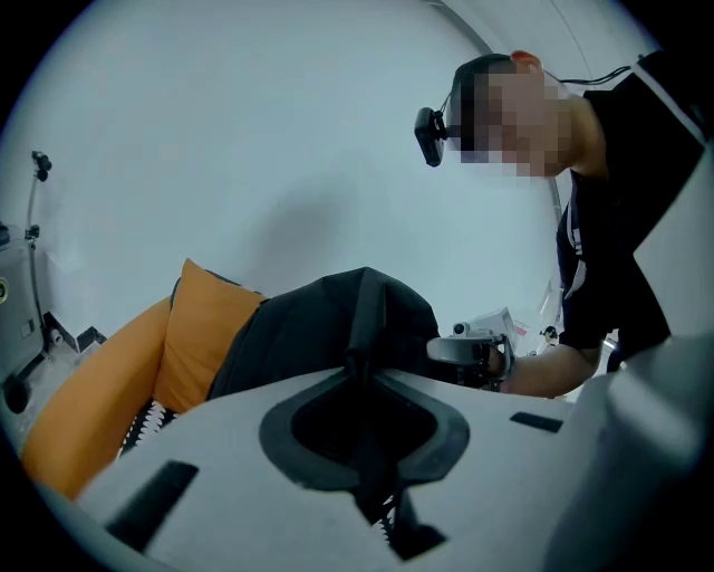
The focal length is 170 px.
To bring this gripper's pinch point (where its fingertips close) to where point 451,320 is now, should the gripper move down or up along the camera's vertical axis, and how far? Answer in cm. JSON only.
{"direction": "down", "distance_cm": 15.0}

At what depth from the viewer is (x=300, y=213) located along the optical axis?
1.597 feet

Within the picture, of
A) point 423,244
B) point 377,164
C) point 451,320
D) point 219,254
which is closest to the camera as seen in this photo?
point 219,254

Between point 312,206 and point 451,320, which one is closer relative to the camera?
point 312,206

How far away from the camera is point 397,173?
1.831ft

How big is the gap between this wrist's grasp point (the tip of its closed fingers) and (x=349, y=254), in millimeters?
504

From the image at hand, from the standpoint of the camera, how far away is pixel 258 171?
15.71 inches

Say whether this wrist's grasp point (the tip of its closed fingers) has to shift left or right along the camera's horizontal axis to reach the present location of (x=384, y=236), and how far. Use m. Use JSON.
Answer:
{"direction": "right", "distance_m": 0.089}

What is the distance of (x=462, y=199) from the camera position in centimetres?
69.6

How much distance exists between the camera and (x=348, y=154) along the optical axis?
478 mm

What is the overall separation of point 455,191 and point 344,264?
2.104ft

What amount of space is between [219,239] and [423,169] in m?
0.79

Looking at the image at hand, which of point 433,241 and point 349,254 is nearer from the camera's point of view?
point 349,254

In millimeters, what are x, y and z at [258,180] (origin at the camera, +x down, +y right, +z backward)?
(-314, -297, -408)

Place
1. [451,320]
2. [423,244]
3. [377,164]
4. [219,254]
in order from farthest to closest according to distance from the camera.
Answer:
[451,320] > [423,244] > [377,164] > [219,254]

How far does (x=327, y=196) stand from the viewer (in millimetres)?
497

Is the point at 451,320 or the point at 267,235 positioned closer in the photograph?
the point at 267,235

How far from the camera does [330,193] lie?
49.9 cm

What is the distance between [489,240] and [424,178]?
58.5 cm

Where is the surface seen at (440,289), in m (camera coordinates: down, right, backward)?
(0.019, 0.414, -0.801)

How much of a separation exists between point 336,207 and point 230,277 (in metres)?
0.41

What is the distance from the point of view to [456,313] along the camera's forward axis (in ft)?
3.03

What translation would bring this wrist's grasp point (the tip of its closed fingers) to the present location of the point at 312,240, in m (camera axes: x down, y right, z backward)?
(-0.202, -0.156, -0.418)

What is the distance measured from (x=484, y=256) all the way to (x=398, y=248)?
0.64 m

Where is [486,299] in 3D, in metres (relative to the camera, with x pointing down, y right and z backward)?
(0.096, 0.896, -1.004)

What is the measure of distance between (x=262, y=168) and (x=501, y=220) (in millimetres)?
1280

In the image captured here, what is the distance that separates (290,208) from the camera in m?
0.47
